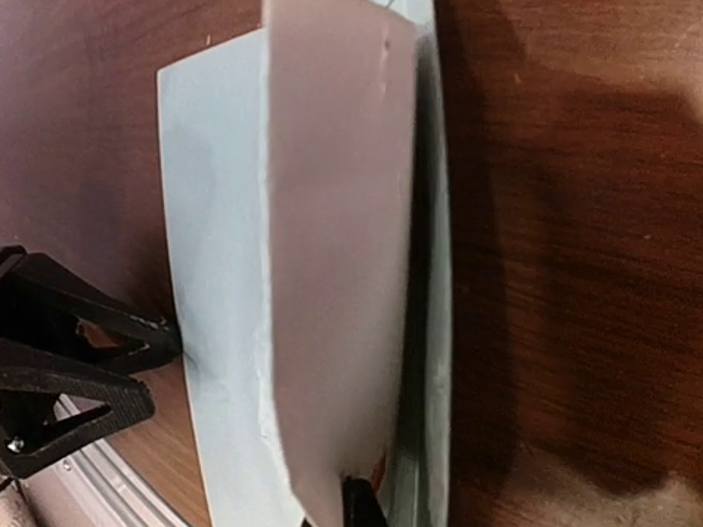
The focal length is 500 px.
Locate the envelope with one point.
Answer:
(201, 254)

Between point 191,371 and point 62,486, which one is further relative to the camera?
point 62,486

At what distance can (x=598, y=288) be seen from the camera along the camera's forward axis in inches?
3.61

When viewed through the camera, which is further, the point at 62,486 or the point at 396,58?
the point at 62,486

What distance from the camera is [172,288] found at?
0.619ft

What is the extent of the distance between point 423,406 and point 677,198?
75mm

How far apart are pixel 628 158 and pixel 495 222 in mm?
31

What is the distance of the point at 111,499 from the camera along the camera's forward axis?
0.981 ft

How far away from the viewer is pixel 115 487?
28.8 centimetres

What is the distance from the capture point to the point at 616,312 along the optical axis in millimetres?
90

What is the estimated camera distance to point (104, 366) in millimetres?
195

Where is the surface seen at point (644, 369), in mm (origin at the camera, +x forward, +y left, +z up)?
(88, -59, -22)

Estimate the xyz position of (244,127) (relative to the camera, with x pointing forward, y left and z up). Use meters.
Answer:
(0.145, 0.032, 0.041)

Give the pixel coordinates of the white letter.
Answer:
[334,239]

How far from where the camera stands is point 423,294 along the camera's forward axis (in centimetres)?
11.5

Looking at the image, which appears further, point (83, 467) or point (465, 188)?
point (83, 467)

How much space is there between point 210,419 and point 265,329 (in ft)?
0.199

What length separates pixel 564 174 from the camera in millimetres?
92

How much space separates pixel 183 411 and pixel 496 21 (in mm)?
189
